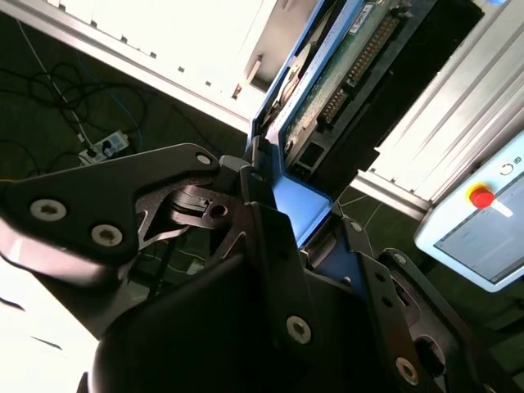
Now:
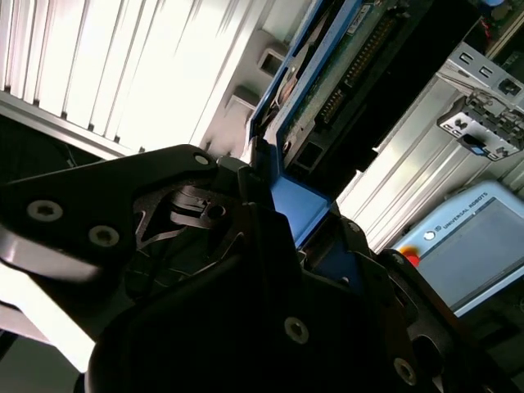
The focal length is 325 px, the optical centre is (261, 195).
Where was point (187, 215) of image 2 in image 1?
moved
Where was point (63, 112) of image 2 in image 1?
[92, 21]
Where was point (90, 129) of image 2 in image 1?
[123, 42]
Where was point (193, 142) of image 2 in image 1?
[241, 57]
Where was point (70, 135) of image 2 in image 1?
[100, 50]
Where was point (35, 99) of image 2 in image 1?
[61, 4]
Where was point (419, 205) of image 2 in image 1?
[491, 138]
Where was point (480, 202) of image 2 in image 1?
out of view
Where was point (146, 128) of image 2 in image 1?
[188, 41]
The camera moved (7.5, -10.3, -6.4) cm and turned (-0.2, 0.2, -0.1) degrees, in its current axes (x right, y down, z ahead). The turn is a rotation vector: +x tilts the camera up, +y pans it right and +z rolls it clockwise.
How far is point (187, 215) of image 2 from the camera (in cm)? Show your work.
Same point in image 1: it moved, so can't triangulate
Depth ≈ 10.8 cm
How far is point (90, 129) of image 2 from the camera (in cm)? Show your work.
Same point in image 1: (123, 42)
Lens distortion: small
Corrected for the turn = (123, 42) rotated by (0.2, -0.2, 0.1) degrees = (122, 40)
Disparity in y = 40 - 129 = -89 px
Pixels from centre = 40 - 195 = -155 px
Depth = (focal length · move down - pixels from centre · move ahead) / disparity = (325 · (-10.3) - (-155) · (-6.4)) / (-89) = (-3347.5 - 992) / (-89) = -4339.5 / (-89) = 48.8 cm
